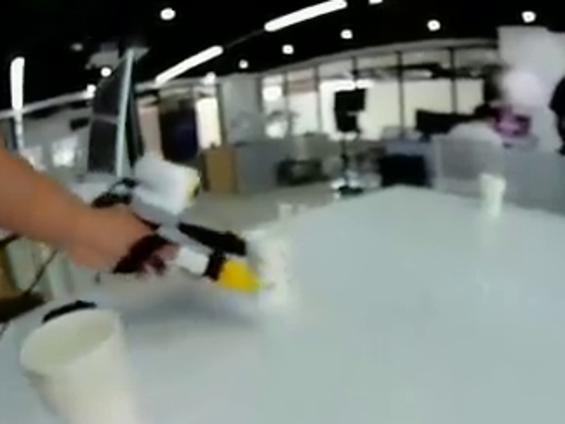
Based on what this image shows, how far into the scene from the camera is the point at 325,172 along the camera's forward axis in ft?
18.92

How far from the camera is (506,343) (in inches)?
12.03

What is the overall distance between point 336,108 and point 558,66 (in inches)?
119.11

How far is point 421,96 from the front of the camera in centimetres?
527.0

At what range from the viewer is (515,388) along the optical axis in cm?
24.1

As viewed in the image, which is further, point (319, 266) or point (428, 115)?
point (428, 115)

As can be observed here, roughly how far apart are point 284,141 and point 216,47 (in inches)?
78.12

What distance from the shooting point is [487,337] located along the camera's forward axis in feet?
1.05

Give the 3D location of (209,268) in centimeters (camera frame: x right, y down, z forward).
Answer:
(-7.3, 5.5, 35.9)

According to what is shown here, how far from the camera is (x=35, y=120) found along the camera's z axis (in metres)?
4.95

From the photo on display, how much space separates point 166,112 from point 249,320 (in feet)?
19.08

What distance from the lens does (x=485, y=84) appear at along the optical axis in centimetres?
253.0

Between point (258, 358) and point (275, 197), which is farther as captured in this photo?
point (275, 197)

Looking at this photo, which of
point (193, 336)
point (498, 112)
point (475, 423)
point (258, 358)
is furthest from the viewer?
point (498, 112)

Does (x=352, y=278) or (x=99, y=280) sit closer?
(x=352, y=278)

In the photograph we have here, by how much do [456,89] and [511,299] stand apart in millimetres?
5464

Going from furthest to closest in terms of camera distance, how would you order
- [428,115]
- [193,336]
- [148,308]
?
[428,115] > [148,308] > [193,336]

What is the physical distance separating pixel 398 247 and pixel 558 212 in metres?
0.59

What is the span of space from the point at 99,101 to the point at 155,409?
0.68 m

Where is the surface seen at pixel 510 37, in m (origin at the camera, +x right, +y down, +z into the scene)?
(2.894, -2.534, 3.849)

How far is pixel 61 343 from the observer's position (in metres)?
0.21

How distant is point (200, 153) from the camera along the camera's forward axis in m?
5.61

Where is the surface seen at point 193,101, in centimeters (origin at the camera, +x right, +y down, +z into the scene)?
(-142.4, -184.3, 572.9)
